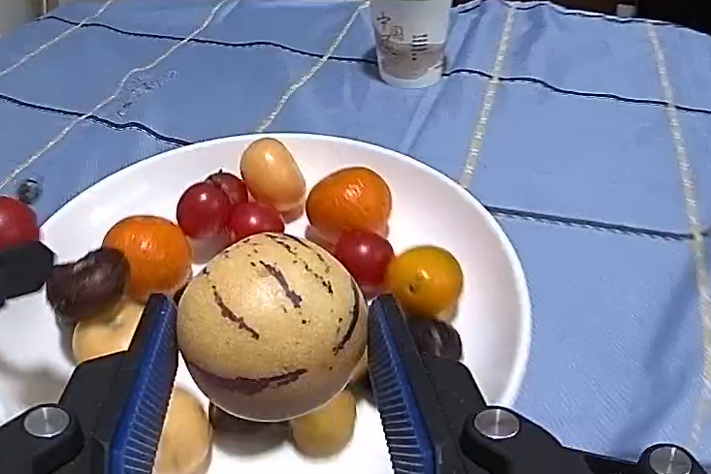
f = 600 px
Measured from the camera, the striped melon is 4.3 inches away.
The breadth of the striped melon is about 1.5 inches.
